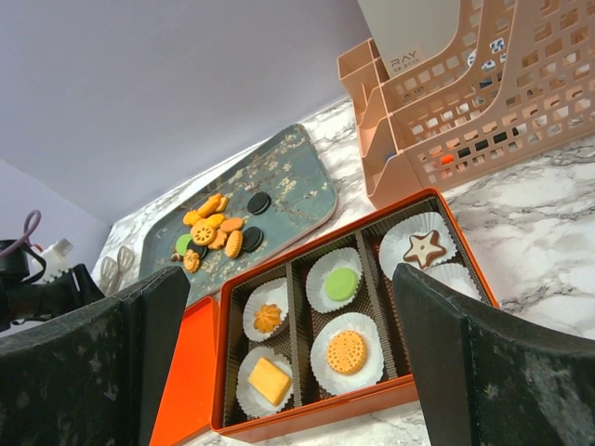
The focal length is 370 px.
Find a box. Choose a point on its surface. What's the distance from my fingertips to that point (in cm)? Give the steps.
Where the fingertips would meet: at (286, 273), depth ~ 14.9 cm
Box: at (312, 406), depth ~ 34.7 cm
Forward = object depth - fingertip depth = 34.7 - 14.9 = 19.8 cm
Right of the fingertips ~ 1.8 cm
Down from the fingertips ~ 15.4 cm
Straight-line distance = sqrt(forward**2 + right**2 + down**2) = sqrt(19.8**2 + 1.8**2 + 15.4**2) = 25.1 cm
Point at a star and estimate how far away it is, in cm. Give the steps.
Pixel: (424, 250)
Edge pixels: (404, 257), (438, 243)
Span in pixels = sqrt((438 - 404)**2 + (257 - 243)**2) = 37 px
Physical span ~ 4.3 cm
Depth = focal length * physical span / span in pixels = 370 * 4.3 / 37 = 43.0 cm
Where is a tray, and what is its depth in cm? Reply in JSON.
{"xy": [285, 167], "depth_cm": 70.8}
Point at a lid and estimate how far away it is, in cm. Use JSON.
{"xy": [187, 400], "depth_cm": 51.3}
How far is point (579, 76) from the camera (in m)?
0.359
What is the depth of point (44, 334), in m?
0.079
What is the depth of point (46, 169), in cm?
92.2
